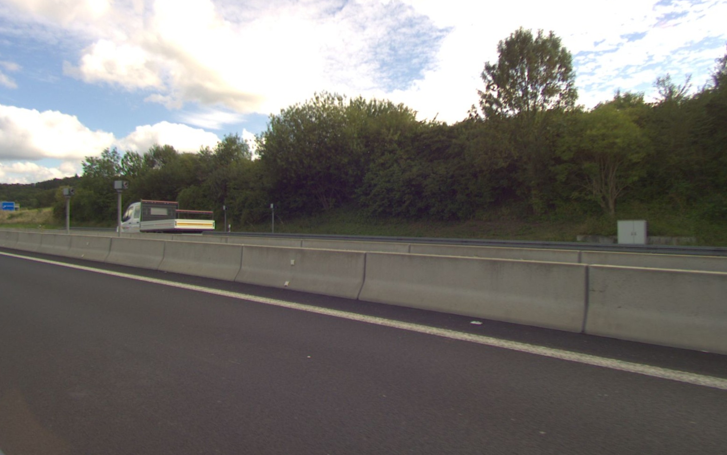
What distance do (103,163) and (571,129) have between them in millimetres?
60710

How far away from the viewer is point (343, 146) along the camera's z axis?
33.9m

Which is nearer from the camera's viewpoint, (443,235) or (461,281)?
(461,281)

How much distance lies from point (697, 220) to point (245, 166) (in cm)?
3943

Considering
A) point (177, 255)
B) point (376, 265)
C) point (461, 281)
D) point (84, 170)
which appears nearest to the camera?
point (461, 281)

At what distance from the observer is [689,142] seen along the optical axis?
23852 millimetres

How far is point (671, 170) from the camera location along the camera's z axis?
24.5 metres

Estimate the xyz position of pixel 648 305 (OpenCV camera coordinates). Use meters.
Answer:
(3.20, 0.85, 5.41)

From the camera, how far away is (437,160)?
32.4m

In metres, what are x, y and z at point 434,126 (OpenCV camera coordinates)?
(5.24, -7.31, 34.66)

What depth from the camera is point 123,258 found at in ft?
45.5

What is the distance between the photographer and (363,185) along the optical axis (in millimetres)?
35205

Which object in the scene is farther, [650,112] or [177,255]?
[650,112]

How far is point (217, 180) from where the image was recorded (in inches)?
1805

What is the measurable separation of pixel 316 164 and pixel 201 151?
2114cm

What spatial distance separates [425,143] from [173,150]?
107 feet

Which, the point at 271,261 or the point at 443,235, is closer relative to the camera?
the point at 271,261

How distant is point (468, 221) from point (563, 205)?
5.52 metres

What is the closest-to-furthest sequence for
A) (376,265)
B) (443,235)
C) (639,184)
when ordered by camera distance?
(376,265), (639,184), (443,235)

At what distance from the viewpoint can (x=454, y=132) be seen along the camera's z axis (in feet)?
107

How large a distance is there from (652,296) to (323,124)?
32574 mm

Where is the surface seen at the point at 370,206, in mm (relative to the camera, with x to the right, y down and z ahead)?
(507, -1489, 33800)

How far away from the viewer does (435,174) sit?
31365 millimetres
